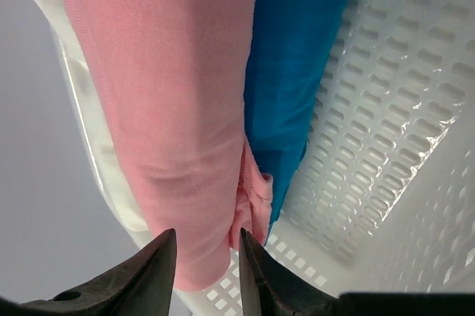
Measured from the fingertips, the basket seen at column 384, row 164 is 11.7 cm away.
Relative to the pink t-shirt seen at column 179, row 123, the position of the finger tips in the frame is lower.
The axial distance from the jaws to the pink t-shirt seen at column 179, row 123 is 3.0 cm.
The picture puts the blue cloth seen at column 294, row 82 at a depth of 16.1 cm.
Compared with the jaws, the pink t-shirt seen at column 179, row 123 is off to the left.
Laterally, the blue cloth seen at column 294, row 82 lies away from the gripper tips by 4.3 cm to the right.
